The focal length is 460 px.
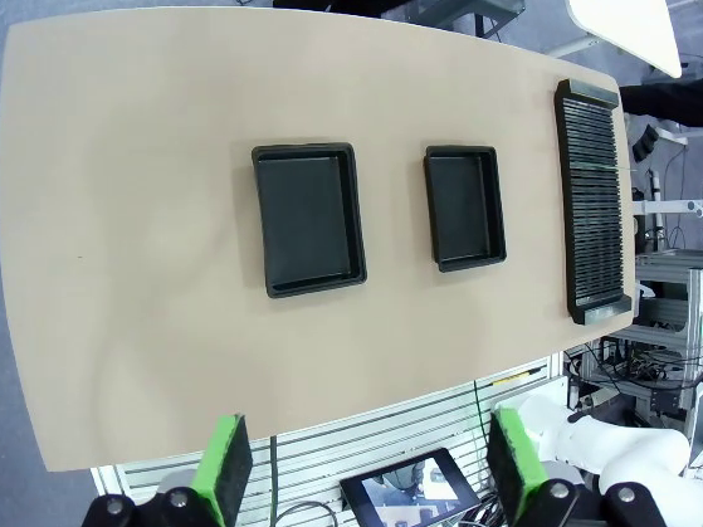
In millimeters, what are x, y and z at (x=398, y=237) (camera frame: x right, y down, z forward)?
(68, -39, 666)

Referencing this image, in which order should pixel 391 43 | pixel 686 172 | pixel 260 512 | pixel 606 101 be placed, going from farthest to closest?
1. pixel 686 172
2. pixel 606 101
3. pixel 260 512
4. pixel 391 43

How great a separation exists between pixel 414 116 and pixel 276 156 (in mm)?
233

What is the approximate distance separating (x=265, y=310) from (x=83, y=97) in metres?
0.37

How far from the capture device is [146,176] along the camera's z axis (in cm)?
51.7

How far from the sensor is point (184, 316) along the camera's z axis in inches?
21.48

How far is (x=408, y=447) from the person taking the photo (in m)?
0.85

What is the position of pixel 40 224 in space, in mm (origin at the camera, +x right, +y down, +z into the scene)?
(-380, -51, 463)

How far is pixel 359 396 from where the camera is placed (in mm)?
652

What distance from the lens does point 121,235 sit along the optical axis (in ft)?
1.67

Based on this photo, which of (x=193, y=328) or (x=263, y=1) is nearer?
(x=193, y=328)

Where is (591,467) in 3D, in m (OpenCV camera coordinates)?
(0.485, 0.410, 0.763)

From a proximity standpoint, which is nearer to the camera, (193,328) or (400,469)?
(193,328)

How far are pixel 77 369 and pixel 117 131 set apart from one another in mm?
300

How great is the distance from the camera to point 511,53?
0.75 m

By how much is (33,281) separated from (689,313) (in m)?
1.93

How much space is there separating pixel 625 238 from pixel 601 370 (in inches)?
52.33

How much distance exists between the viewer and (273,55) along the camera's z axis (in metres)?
0.57

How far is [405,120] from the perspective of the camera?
662 millimetres

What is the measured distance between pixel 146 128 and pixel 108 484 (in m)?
0.57

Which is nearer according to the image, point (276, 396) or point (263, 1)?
point (276, 396)

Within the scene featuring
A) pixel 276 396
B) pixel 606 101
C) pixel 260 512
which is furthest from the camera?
pixel 606 101

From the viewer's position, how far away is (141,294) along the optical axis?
0.52 meters
